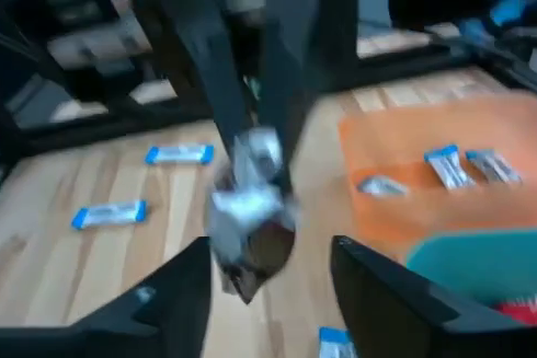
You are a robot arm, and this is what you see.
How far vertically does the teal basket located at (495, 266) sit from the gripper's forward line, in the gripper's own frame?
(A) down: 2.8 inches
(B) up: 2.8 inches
A
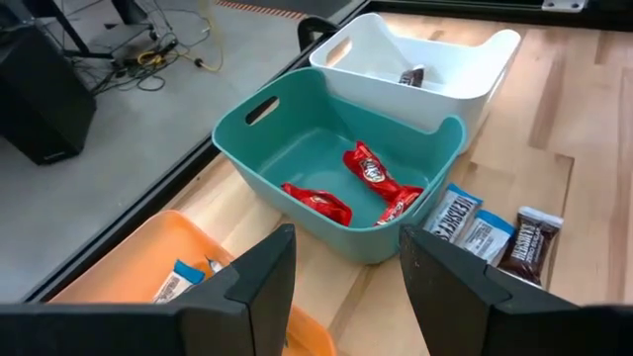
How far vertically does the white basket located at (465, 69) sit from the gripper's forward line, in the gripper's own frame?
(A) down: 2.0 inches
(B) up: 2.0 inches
B
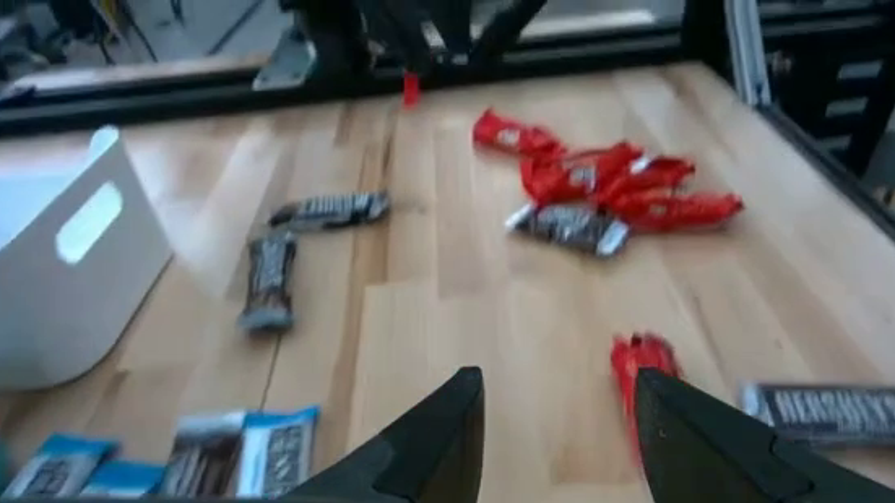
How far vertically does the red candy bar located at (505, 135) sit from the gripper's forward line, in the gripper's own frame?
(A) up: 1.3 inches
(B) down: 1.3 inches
A
